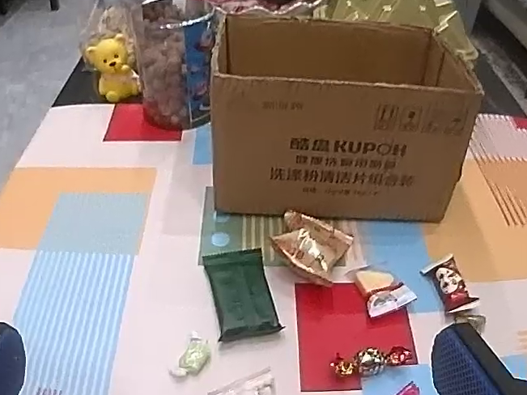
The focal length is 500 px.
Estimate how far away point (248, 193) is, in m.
0.465
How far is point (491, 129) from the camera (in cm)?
60.6
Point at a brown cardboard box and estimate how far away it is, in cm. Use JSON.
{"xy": [330, 119], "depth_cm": 40.5}
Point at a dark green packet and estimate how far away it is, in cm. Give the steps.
Position in the image: (240, 290)
Edge pixels: (214, 299), (268, 288)
Size in the image = √((268 − 214)² + (299 − 288)²) = 55 px
True size ≈ 4.6 cm
Depth = focal length × true size ÷ size in the image = 500 × 4.6 ÷ 55 = 41.8 cm
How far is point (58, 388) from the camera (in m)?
0.349
